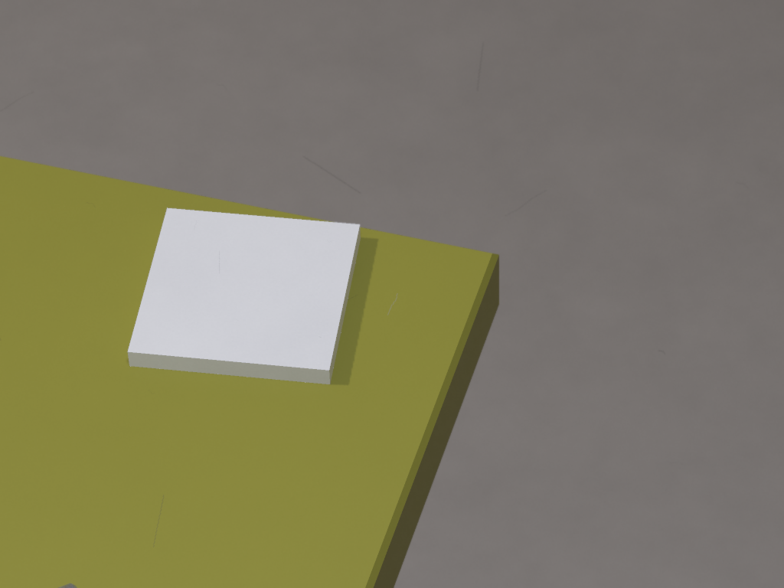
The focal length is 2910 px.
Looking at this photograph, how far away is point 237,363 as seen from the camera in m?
0.98

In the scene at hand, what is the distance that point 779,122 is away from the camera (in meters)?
1.99

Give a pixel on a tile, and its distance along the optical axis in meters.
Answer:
(246,296), 1.001 meters

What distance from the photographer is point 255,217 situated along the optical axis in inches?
40.47

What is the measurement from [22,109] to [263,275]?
40.62 inches

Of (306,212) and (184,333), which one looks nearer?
(184,333)

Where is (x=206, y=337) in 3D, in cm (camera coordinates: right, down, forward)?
(-6.3, 1.5, 98.9)

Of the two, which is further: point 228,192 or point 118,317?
point 228,192

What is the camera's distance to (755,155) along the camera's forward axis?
6.441ft

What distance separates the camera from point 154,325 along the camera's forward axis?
0.99 meters

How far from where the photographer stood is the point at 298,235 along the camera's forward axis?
1.02m

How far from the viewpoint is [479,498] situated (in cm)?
176.5

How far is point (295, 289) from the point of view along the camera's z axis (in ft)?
3.29

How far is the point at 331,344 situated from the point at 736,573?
78.3cm

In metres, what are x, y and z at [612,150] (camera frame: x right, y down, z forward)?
(0.149, -0.097, 1.969)

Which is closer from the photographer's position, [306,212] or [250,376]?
[250,376]

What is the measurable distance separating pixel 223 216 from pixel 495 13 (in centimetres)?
106.2

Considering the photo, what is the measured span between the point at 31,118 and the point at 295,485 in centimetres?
108.9
